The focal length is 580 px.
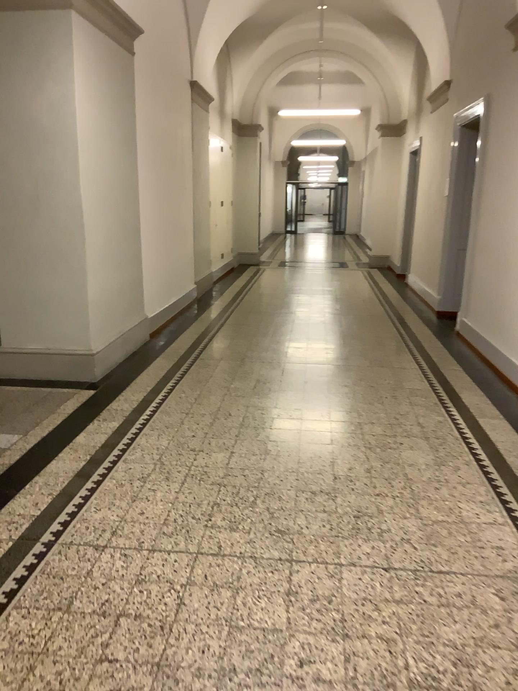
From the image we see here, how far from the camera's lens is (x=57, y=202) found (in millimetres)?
4414

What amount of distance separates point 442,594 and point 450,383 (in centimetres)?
268

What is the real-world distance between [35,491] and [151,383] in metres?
1.82

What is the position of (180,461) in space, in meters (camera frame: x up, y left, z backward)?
(-0.71, 0.44, -3.31)

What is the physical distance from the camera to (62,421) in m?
3.91

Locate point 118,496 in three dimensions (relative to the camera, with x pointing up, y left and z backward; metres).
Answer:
(-0.80, 0.70, -2.90)

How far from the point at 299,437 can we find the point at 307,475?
1.71 feet

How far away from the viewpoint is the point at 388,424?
392cm

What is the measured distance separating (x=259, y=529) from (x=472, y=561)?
921 millimetres

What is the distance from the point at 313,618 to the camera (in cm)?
208

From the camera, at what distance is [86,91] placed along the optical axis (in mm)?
4477

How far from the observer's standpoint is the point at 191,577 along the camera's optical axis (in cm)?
229

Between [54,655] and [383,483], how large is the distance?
5.95 ft

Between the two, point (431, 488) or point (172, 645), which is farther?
point (431, 488)

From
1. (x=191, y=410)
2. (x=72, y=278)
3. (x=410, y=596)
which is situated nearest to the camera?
(x=410, y=596)

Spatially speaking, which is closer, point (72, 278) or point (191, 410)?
point (191, 410)

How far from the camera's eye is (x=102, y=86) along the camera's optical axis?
15.4 feet

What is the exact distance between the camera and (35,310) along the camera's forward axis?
15.2ft

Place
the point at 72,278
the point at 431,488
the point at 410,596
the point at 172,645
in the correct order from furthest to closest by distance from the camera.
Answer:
1. the point at 72,278
2. the point at 431,488
3. the point at 410,596
4. the point at 172,645

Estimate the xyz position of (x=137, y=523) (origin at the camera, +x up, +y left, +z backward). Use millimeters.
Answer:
(-855, 554, -2658)

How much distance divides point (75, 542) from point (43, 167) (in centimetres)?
298

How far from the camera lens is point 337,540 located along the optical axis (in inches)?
101

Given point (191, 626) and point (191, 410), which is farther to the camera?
point (191, 410)
